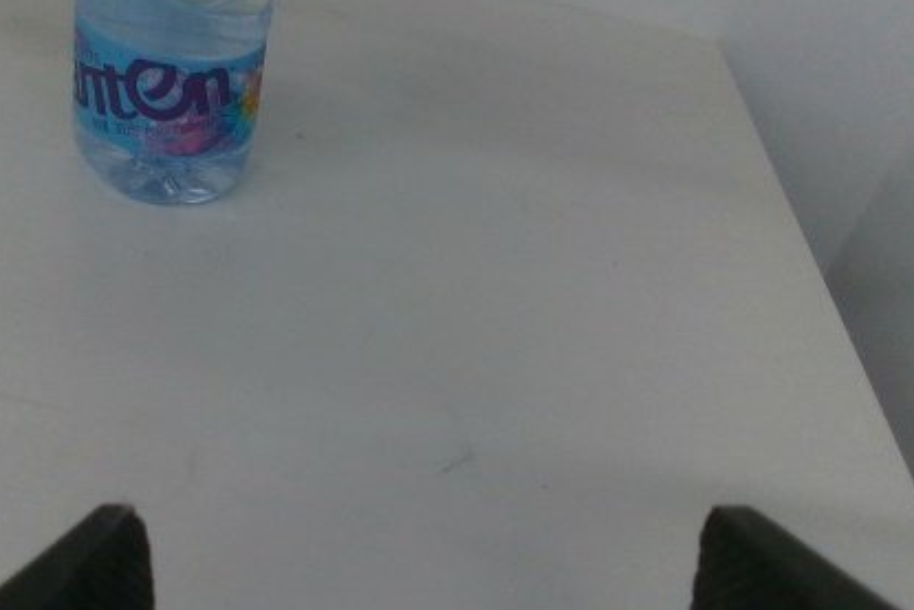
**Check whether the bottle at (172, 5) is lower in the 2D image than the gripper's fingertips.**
no

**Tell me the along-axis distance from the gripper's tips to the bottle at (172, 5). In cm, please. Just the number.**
23.8

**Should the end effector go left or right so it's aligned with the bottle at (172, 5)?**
left

